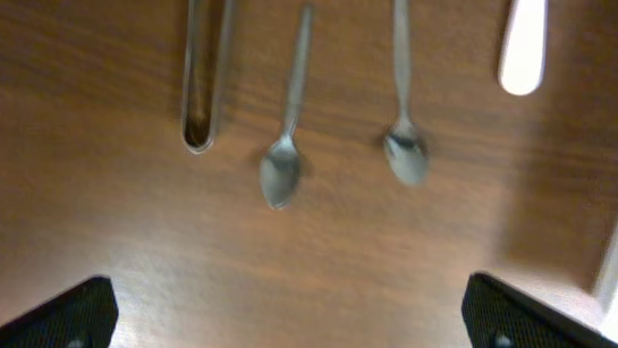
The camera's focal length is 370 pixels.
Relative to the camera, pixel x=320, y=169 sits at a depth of 25.4 centimetres.
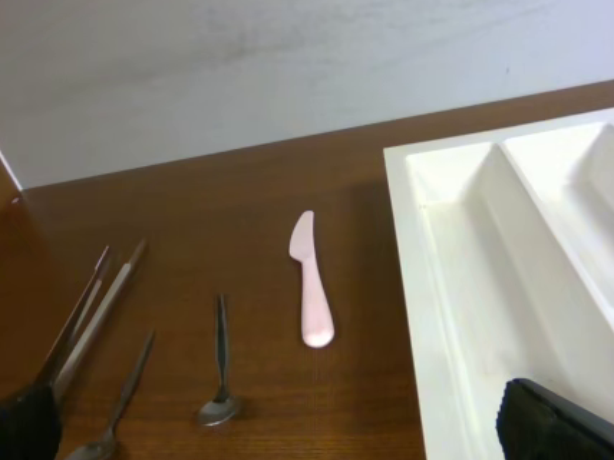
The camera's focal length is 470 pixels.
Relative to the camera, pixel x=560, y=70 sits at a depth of 54.8 centimetres.
